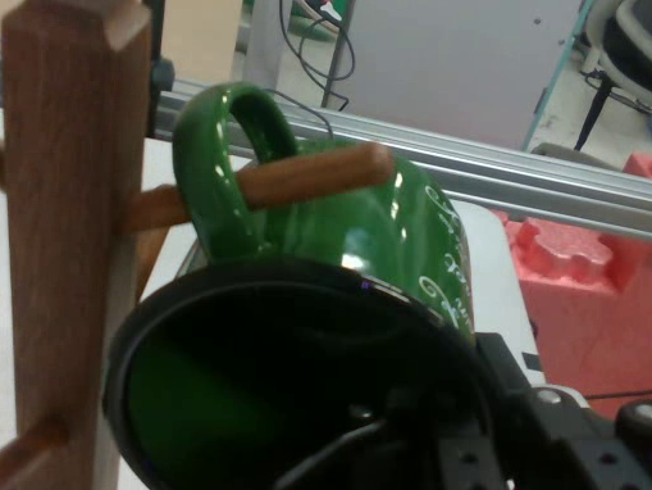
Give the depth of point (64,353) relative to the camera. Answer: It's about 7.2 in away.
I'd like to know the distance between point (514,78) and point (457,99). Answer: They're about 3.3 in apart.
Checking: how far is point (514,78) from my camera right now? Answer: It's roughly 43.5 in from the lens.
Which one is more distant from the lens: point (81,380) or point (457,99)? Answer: Point (457,99), by depth.
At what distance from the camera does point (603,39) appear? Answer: I'd estimate 65.6 in.
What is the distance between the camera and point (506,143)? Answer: Looks like 45.9 in.
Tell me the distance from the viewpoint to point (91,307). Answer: Maybe 7.0 in.
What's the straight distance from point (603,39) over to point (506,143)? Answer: roughly 26.1 in
